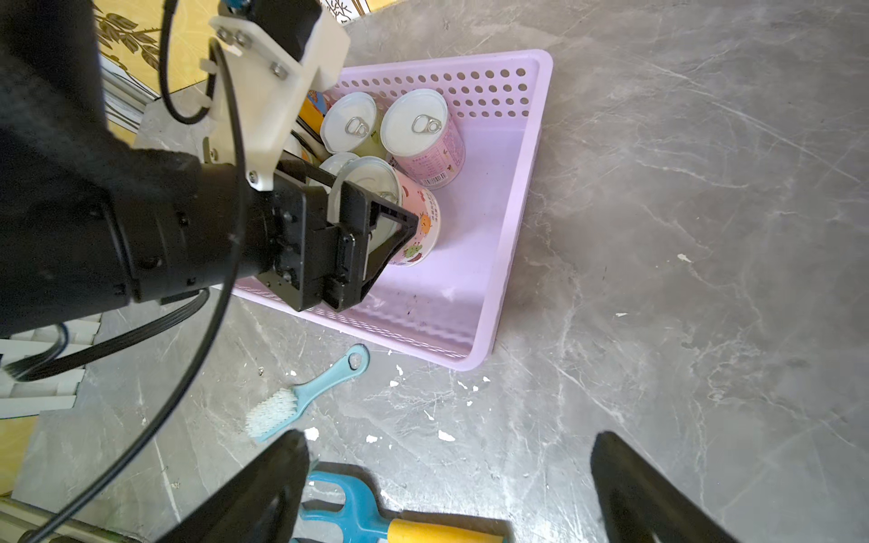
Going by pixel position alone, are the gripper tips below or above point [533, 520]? above
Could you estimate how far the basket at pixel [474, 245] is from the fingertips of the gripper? roughly 24.2 centimetres
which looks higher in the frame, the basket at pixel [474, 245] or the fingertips the basket at pixel [474, 245]
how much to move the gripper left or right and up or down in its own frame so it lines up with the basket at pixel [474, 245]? right: 3.2 centimetres / down: 3.1 centimetres
